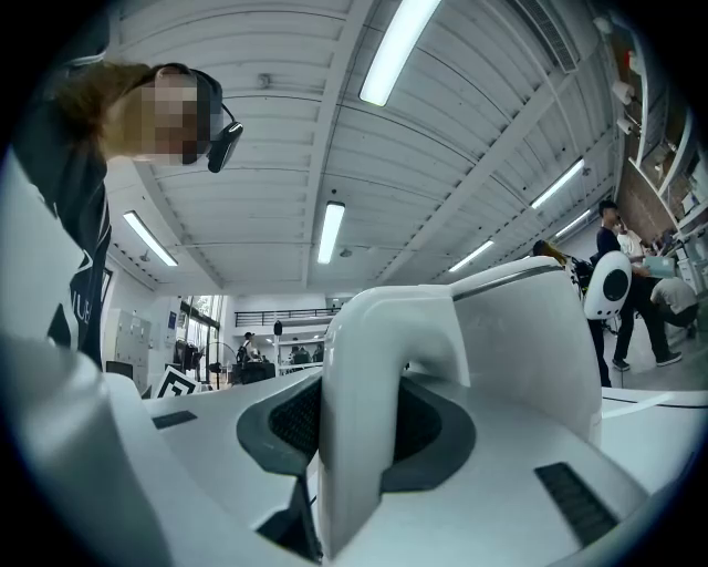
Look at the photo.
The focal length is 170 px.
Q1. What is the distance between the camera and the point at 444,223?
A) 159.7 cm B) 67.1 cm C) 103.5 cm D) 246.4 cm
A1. D

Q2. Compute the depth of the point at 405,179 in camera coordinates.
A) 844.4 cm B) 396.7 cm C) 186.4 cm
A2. C

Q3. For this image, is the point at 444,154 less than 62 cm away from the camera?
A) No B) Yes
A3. A

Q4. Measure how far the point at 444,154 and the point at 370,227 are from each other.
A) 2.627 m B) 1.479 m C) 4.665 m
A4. B

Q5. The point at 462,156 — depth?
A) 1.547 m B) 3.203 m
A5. A

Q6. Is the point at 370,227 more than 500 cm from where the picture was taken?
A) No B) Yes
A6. A

